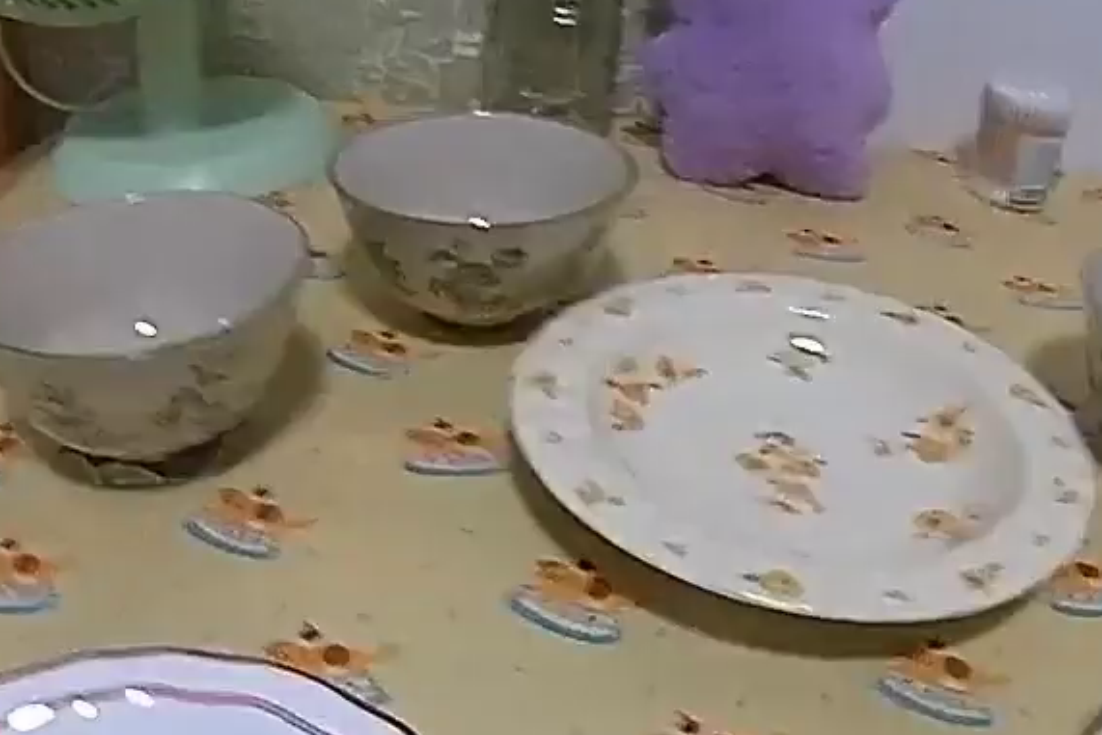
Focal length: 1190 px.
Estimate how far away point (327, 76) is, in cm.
72.3
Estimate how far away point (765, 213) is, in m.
0.626
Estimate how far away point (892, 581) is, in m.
0.342
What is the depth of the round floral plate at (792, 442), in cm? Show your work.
Actual size ≈ 20.4 cm
Edges: (512, 390), (1092, 501)
Size in the image = sqrt((1092 - 512)^2 + (501 - 390)^2) = 591 px
Distance from the camera = focal length * actual size / size in the image = 1190 * 20.4 / 591 = 41.1 cm
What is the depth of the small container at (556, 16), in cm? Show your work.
Actual size ≈ 7.5 cm
Edges: (489, 9), (624, 20)
Size in the image = sqrt((624 - 489)^2 + (20 - 9)^2) = 135 px
Distance from the camera = focal length * actual size / size in the image = 1190 * 7.5 / 135 = 66.1 cm
